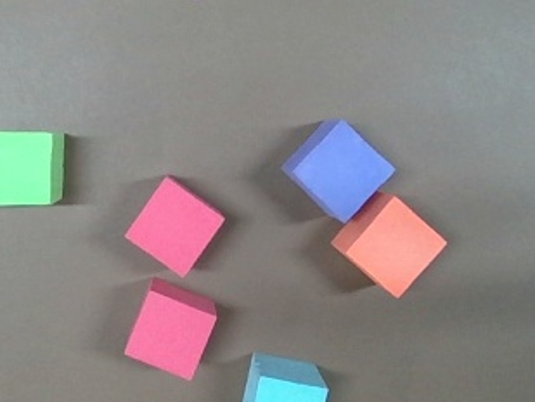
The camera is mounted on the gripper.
Input: So the gripper opens to 3 centimeters. Is the orange block at pixel 385,239 narrow enough for it? True or false?
Output: False
Input: To end up at the orange block at pixel 385,239, should the light blue cube at pixel 286,389 be nudged left or right?
Output: Right
Input: When the orange block at pixel 385,239 is moved to the light blue cube at pixel 286,389, is the motion up or down in the image?
Output: Down
